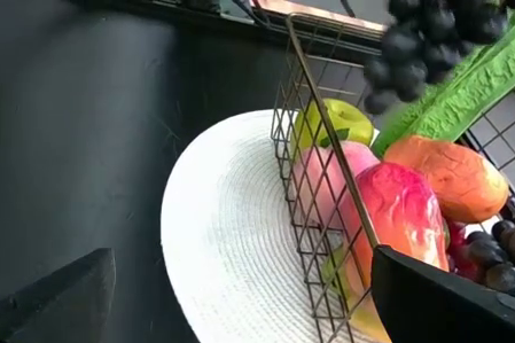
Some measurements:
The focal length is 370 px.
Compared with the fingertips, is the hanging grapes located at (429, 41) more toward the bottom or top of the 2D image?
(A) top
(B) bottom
(A)
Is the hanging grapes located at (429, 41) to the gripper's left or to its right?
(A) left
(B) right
(B)
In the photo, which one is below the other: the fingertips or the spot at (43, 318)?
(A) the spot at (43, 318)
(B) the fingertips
(A)
